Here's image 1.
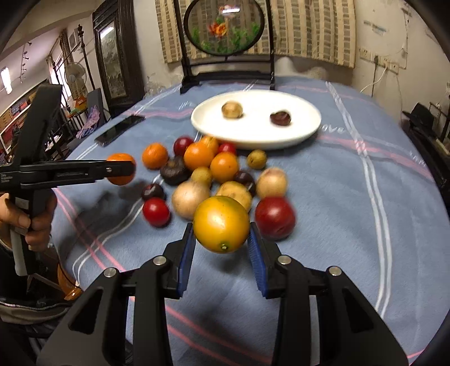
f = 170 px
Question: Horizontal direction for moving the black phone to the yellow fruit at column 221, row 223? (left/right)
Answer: right

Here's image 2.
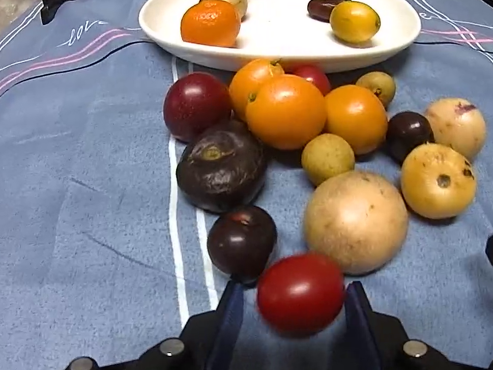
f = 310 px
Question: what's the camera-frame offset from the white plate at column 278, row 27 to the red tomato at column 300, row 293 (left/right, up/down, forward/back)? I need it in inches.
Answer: right 0.6, down 7.5 and back 5.8

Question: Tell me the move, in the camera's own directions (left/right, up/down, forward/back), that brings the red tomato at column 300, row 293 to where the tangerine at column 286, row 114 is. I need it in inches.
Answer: left 0.2, up 2.8 and forward 1.5

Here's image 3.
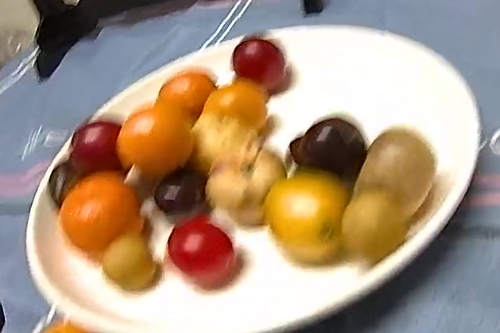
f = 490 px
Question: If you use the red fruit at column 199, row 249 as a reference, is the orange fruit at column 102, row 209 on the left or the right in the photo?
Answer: left

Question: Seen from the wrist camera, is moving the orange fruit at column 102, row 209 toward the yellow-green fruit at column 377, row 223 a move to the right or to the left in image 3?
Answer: right

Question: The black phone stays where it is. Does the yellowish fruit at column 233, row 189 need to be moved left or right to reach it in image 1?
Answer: left

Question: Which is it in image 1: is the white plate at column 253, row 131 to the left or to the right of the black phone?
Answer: right

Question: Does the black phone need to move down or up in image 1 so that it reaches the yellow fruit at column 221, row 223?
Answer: down

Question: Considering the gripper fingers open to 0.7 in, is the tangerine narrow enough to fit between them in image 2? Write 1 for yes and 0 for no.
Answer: 0

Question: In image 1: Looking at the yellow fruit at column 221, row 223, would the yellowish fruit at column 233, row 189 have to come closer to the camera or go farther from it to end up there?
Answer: closer

